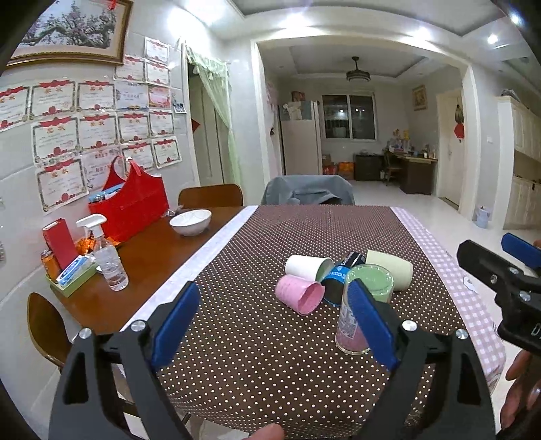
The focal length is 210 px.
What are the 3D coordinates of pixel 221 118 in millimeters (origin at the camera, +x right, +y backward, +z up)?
(-594, -2163, 1262)

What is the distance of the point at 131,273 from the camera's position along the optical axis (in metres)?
0.495

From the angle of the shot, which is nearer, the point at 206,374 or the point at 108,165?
the point at 206,374

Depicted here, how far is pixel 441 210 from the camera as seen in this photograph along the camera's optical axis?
2440mm

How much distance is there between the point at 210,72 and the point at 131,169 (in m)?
1.545

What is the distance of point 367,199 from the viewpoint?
314.2 cm

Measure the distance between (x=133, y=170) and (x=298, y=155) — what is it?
3.300 meters

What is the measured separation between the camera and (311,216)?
2.508 ft

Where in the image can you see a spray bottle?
[107,259]

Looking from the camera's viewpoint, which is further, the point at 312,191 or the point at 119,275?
the point at 312,191

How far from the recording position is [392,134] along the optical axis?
401.6 centimetres

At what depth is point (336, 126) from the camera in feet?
14.371

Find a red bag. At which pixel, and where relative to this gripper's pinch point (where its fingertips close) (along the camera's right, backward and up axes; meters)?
(130, 203), offset (-0.610, -0.615, 0.134)

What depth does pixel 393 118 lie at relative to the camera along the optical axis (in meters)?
3.842

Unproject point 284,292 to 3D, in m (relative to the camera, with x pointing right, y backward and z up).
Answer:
(0.022, -0.346, -0.113)

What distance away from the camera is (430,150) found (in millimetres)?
3006

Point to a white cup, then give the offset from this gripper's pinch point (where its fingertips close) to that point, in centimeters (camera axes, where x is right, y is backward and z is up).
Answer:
[308,267], offset (6.9, -25.2, -4.3)

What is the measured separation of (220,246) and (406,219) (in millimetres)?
665

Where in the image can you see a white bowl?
(190,222)

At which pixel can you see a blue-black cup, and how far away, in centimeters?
(340,276), 33.9 centimeters

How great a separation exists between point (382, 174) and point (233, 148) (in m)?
3.466

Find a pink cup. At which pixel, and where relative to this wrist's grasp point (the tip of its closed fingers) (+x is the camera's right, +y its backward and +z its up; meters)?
(299, 293), offset (0.046, -0.196, -0.076)

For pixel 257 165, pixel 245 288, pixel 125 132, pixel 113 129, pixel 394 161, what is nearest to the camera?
pixel 245 288
